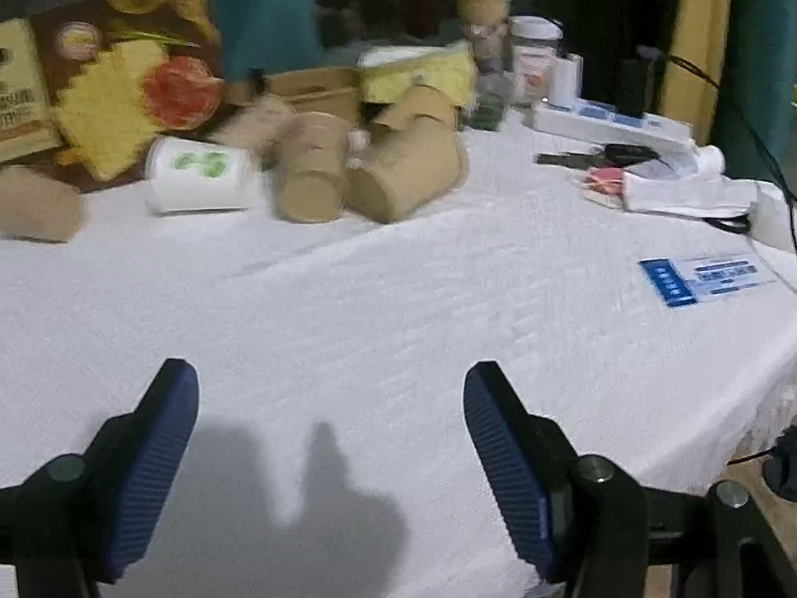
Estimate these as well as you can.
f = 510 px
1. i need the depth for the brown paper cup at (x=418, y=163)
Use a full sentence.
Seen from the camera, the brown paper cup at (x=418, y=163) lies at a depth of 39.2 cm.
2. The brown paper cup at (x=418, y=163) — how wide is it in reality? Use a full sentence.
The span of the brown paper cup at (x=418, y=163) from edge to edge is 6.0 cm.
3. how long the brown paper cup at (x=418, y=163) is? Use a full sentence.
The overall length of the brown paper cup at (x=418, y=163) works out to 10.5 cm.
